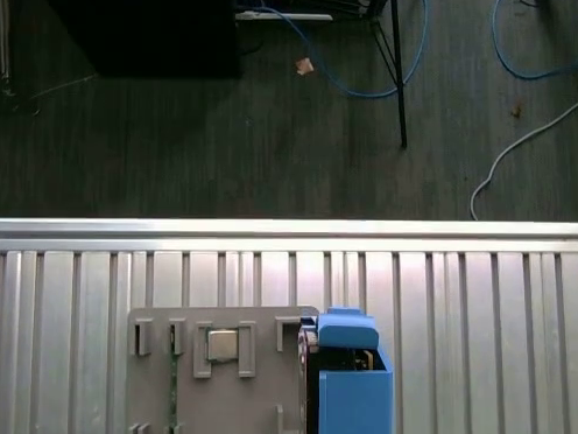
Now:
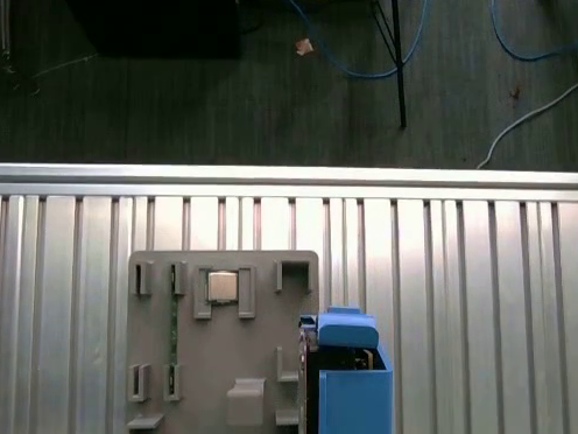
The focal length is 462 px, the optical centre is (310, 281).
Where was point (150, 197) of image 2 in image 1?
[149, 252]
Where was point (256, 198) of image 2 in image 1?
[257, 253]
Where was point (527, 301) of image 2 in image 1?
[529, 355]
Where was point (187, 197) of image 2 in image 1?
[186, 252]
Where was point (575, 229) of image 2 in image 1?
out of view
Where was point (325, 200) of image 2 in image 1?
[326, 253]
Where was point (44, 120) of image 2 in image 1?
[44, 141]
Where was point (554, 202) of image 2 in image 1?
[557, 253]
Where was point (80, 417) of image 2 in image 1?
out of view
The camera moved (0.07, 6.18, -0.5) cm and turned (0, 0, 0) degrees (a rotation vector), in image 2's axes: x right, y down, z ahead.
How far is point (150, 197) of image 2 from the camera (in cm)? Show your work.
Match in image 1: (149, 252)
Lens distortion: small
Corrected for the turn = (149, 252) rotated by (0, 0, 0) degrees = (149, 252)
Parallax in y = 252 - 197 = 55 px
Pixels from centre = 252 - 281 = -29 px
Depth = (focal length · move down - pixels from centre · move ahead) / parallax = (462 · 6.18 - (-29) · (-0.5)) / 55 = (2855.16 - 14.5) / 55 = 2840.66 / 55 = 51.6 cm
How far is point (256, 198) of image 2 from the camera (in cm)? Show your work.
Match in image 1: (257, 253)
Lens distortion: small
Corrected for the turn = (257, 253) rotated by (0, 0, 0) degrees = (257, 253)
Parallax in y = 253 - 198 = 55 px
Pixels from centre = 253 - 281 = -28 px
Depth = (focal length · move down - pixels from centre · move ahead) / parallax = (462 · 6.18 - (-28) · (-0.5)) / 55 = (2855.16 - 14) / 55 = 2841.16 / 55 = 51.7 cm
